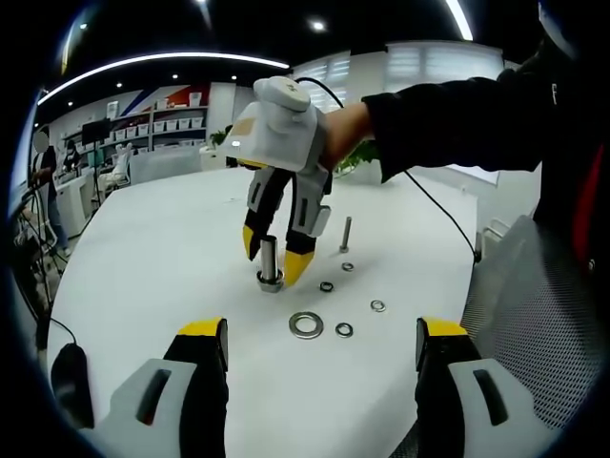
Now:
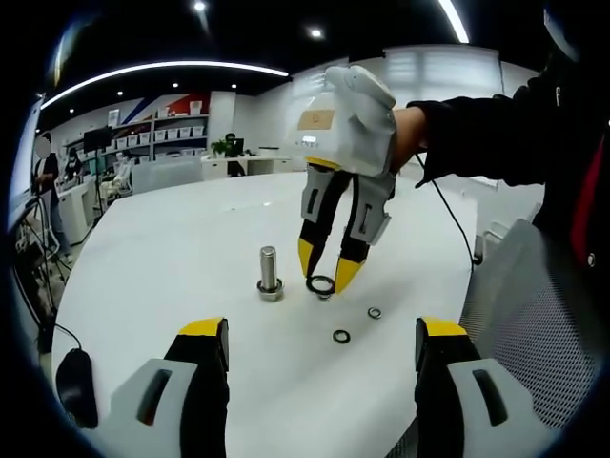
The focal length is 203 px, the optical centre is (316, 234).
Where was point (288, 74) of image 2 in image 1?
[289, 66]
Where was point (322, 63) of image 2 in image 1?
[324, 56]
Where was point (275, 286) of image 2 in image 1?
[276, 277]
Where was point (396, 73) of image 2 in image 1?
[397, 68]
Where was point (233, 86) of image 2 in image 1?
[234, 77]
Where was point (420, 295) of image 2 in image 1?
[422, 288]
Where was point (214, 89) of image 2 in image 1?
[214, 80]
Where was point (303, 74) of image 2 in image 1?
[304, 67]
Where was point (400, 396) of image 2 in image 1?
[401, 392]
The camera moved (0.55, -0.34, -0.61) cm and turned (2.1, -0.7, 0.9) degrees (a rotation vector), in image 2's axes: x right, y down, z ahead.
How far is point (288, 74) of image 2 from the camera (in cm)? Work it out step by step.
Same point in image 1: (289, 66)
Lens distortion: too large to triangulate
Depth by eye: about 350.3 cm
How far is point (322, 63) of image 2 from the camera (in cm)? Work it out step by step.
Same point in image 1: (324, 56)
Lens distortion: too large to triangulate
Depth by eye: about 284.4 cm
